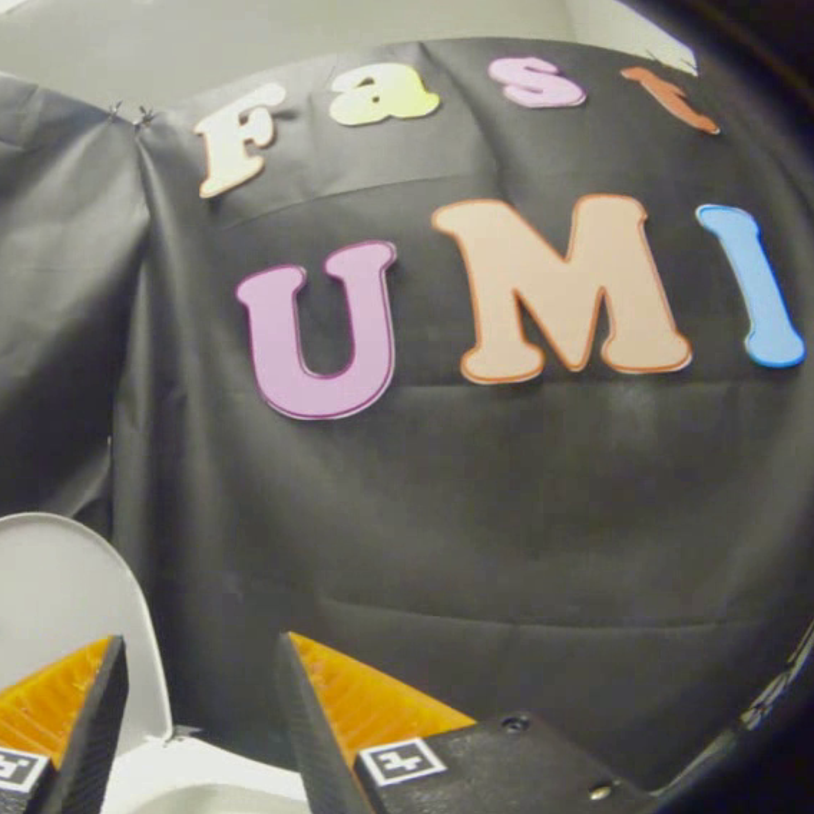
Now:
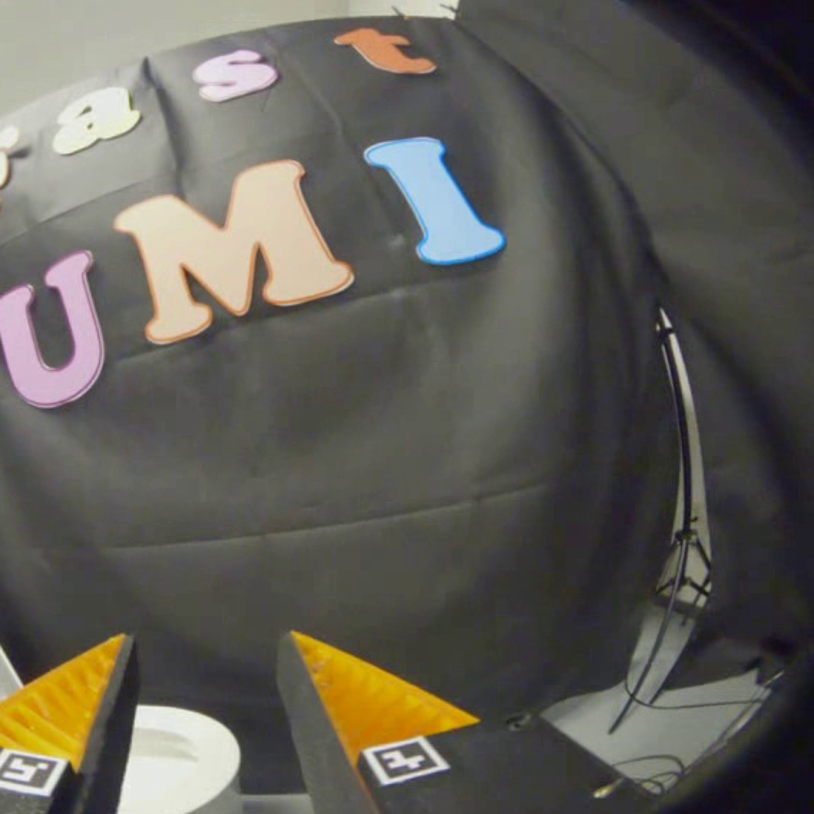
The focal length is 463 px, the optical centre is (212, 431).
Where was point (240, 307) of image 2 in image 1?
[576, 361]
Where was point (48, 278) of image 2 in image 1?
[329, 265]
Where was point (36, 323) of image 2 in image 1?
[304, 315]
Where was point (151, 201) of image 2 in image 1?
[477, 203]
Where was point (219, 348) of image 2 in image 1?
[536, 404]
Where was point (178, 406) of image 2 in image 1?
[480, 461]
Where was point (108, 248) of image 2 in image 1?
[418, 247]
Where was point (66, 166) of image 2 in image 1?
[351, 139]
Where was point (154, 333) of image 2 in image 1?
[471, 366]
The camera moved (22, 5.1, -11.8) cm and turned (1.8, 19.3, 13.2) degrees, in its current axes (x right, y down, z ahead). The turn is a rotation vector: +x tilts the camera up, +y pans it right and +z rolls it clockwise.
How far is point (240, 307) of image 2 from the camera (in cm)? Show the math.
Same point in image 1: (576, 361)
Lens distortion: too large to triangulate
Depth by eye ~ 72.3 cm
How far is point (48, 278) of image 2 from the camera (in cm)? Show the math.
Same point in image 1: (329, 265)
Lens distortion: too large to triangulate
Depth by eye ~ 86.6 cm
